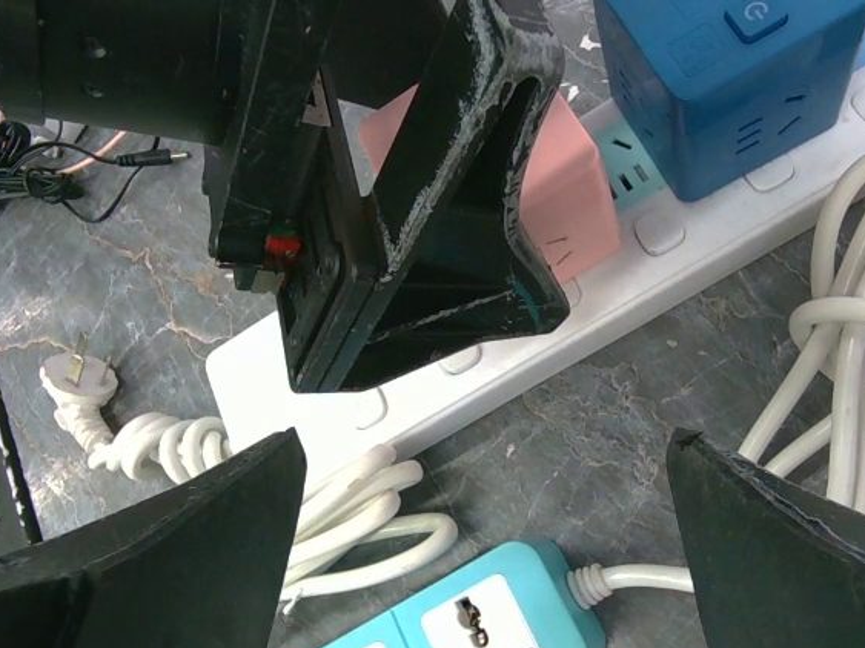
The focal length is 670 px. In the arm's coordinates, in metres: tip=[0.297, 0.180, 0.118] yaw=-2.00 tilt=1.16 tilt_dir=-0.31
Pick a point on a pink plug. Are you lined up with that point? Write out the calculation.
Pink plug: pixel (569, 215)
Spot straight below the gripper: (568, 486)
Offset right in the image ≈ 0.016 m
Offset up in the image ≈ 0.074 m
Image right, in the arm's axes = (cos(yaw), sin(yaw)) = (cos(-2.00), sin(-2.00)) = (-0.416, -0.909)
Image up, in the arm's axes = (-sin(yaw), cos(yaw)) = (0.909, -0.416)
Move = offset right · image right + offset up · image up = 0.016 · (-0.416, -0.909) + 0.074 · (0.909, -0.416) = (0.061, -0.045) m
Goal = tip + move = (0.297, 0.180) + (0.061, -0.045) = (0.358, 0.135) m
Distance to move = √(0.061² + (-0.045)²) = 0.076 m
Lined up (within 0.02 m)? 0.076 ≥ 0.02, so no
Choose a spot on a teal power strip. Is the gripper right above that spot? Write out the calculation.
Teal power strip: pixel (487, 641)
Spot straight below the gripper: (568, 486)
Offset right in the image ≈ -0.024 m
Offset up in the image ≈ -0.053 m
Image right, in the arm's axes = (cos(yaw), sin(yaw)) = (cos(-2.00), sin(-2.00)) = (-0.416, -0.909)
Image up, in the arm's axes = (-sin(yaw), cos(yaw)) = (0.909, -0.416)
Move = offset right · image right + offset up · image up = -0.024 · (-0.416, -0.909) + (-0.053) · (0.909, -0.416) = (-0.038, 0.044) m
Goal = tip + move = (0.297, 0.180) + (-0.038, 0.044) = (0.259, 0.224) m
Distance to move = √((-0.038)² + 0.044²) = 0.058 m
Lined up (within 0.02 m)? 0.058 ≥ 0.02, so no
